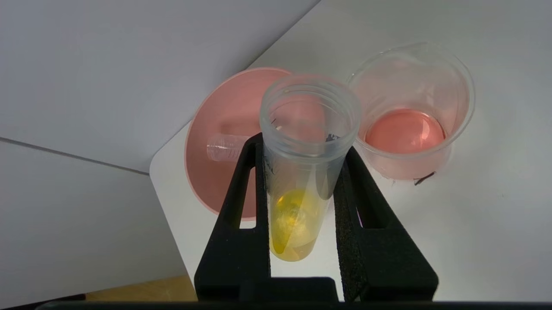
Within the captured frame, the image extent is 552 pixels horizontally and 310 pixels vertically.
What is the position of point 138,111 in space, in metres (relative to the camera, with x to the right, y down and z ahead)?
(-0.164, -0.050, 0.337)

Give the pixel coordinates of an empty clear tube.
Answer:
(226,147)

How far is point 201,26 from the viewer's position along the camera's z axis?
29.9cm

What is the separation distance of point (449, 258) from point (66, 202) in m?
0.460

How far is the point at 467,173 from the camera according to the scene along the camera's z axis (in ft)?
0.809

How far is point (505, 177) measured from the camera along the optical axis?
234 mm

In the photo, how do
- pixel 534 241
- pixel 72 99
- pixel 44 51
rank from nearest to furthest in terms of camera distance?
pixel 534 241 < pixel 44 51 < pixel 72 99

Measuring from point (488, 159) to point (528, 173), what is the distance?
1.13 inches

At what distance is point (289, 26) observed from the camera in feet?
1.209

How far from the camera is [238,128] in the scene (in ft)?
1.074

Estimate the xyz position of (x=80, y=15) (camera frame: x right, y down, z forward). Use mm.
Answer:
(-163, -117, 234)

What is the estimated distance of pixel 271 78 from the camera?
0.277 m

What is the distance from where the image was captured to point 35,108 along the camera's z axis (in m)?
0.267

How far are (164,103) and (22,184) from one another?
0.610ft

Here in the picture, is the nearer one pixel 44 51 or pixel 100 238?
pixel 44 51

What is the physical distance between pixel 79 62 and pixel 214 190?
176 mm

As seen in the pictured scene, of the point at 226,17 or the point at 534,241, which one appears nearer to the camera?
the point at 534,241

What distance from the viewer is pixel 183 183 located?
377 mm
